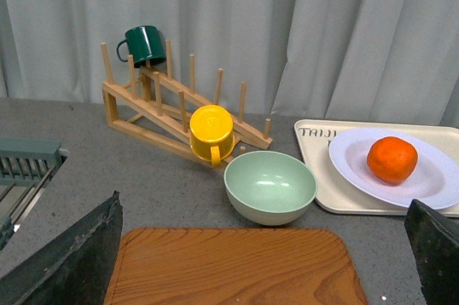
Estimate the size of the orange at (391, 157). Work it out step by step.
True size ≈ 7.4 cm
Edge pixels: (382, 179), (401, 139)
Size in pixels = √((401 - 382)² + (179 - 139)²) = 44 px
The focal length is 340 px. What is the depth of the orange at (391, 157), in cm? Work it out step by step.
Depth = focal length · true size / size in pixels = 340 · 7.4 / 44 = 57.2 cm
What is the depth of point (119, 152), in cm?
63.4
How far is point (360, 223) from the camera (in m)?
0.513
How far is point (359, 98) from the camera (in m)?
0.744
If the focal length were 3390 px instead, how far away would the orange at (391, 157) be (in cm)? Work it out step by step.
Depth = focal length · true size / size in pixels = 3390 · 7.4 / 44 = 570.1 cm
